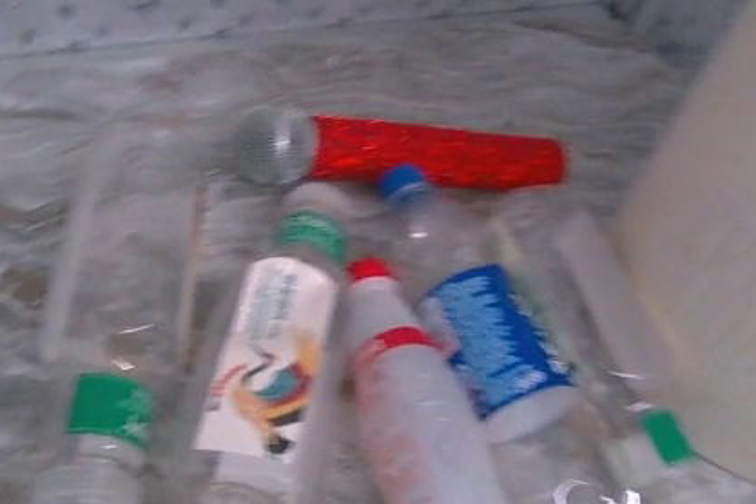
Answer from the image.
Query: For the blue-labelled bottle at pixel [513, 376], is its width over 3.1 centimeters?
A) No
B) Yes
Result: B) Yes
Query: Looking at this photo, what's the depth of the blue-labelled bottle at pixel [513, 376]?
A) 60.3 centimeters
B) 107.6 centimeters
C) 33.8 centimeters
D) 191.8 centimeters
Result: C) 33.8 centimeters
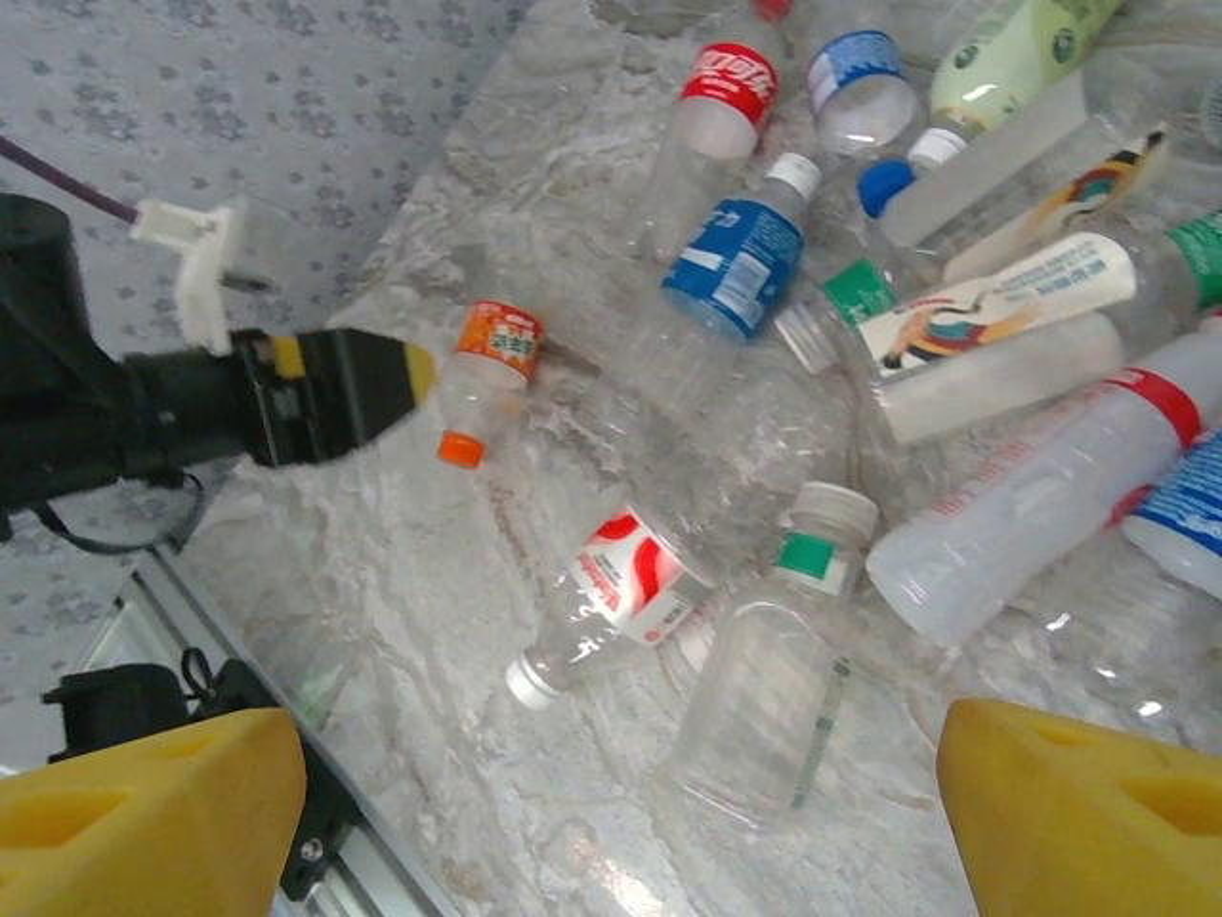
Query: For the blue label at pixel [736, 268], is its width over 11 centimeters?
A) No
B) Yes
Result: A) No
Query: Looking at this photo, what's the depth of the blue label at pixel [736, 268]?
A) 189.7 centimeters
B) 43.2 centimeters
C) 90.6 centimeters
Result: B) 43.2 centimeters
